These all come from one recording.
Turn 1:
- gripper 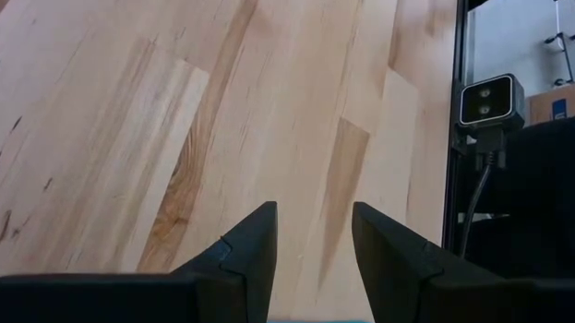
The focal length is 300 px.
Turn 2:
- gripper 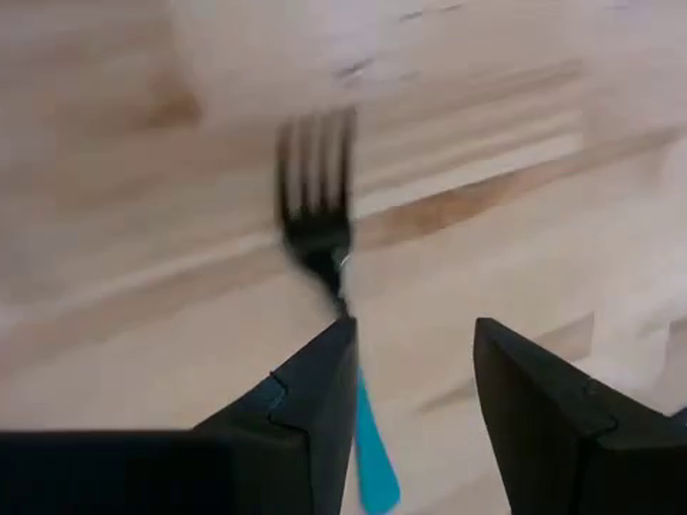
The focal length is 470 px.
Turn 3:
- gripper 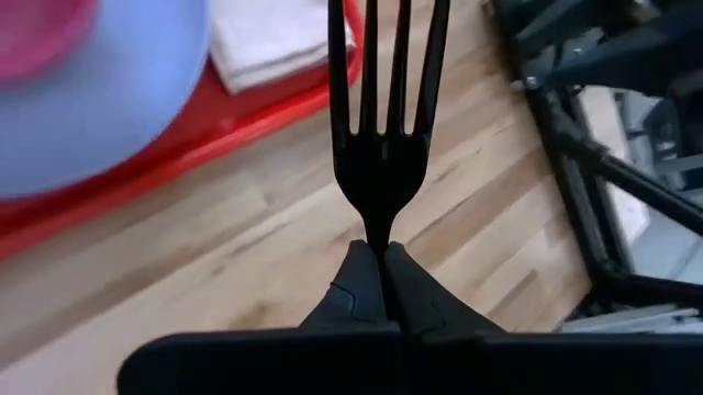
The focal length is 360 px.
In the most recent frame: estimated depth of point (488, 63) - 41.0 cm
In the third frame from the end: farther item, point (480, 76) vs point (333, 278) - point (480, 76)
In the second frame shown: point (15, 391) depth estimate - 15.7 cm
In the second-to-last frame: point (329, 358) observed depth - 8.3 cm
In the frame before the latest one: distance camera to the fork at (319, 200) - 16.8 cm
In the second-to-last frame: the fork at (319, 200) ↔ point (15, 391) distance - 11.7 cm
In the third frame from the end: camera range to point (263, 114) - 19.0 cm
